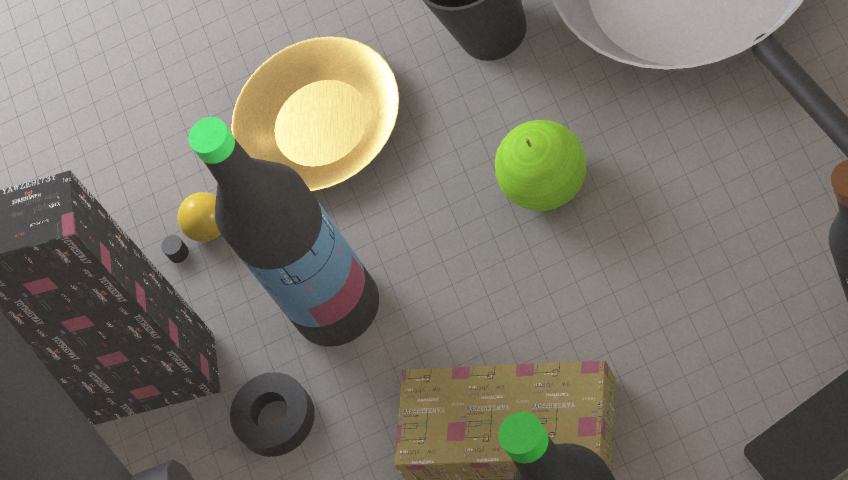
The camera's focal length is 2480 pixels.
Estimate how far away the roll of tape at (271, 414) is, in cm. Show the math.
Real size ≈ 6.6 cm
Opposite edges: (243, 443), (300, 386)
Size in pixels = √((300 − 243)² + (443 − 386)²) = 81 px
Depth = focal length × real size ÷ size in pixels = 2480 × 6.6 ÷ 81 = 202.1 cm
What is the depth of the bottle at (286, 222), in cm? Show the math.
Real size ≈ 7.4 cm
Opposite edges: (240, 257), (317, 200)
Size in pixels = √((317 − 240)² + (257 − 200)²) = 96 px
Depth = focal length × real size ÷ size in pixels = 2480 × 7.4 ÷ 96 = 191.2 cm
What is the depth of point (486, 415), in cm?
195.2
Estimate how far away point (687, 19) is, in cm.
210.0
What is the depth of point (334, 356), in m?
2.058
